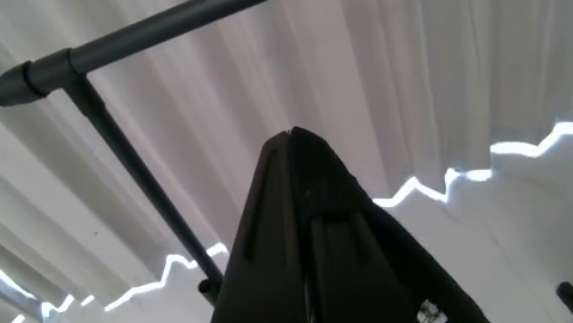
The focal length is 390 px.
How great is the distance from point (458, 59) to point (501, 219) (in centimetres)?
55.8

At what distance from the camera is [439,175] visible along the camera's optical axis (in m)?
1.392

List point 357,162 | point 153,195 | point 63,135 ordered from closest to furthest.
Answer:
point 153,195 < point 63,135 < point 357,162

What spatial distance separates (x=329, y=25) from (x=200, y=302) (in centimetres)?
104.8

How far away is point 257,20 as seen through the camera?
0.909 meters

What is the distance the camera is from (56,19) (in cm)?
81.7

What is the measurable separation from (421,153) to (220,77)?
72.4 centimetres

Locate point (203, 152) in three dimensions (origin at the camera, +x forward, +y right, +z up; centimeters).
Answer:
(116.3, -24.9, 2.8)

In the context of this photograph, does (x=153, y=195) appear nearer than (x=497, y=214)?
Yes

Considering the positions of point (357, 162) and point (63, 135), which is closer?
point (63, 135)

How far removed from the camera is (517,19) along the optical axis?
1064 millimetres

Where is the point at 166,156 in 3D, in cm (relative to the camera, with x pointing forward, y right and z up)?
(112.6, -35.2, 1.6)

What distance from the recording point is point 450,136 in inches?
51.91

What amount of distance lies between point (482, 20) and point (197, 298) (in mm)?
1264

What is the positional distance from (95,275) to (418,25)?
1.363 m

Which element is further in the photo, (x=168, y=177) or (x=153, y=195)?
(x=168, y=177)

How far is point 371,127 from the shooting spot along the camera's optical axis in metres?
1.198

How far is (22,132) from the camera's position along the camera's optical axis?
37.29 inches

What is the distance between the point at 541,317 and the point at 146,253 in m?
1.235

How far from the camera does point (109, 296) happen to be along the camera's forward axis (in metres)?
1.475

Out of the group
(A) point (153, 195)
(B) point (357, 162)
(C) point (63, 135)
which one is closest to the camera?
(A) point (153, 195)

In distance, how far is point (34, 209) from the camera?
3.731 ft

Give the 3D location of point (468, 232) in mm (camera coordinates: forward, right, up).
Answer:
(1317, 591, -232)
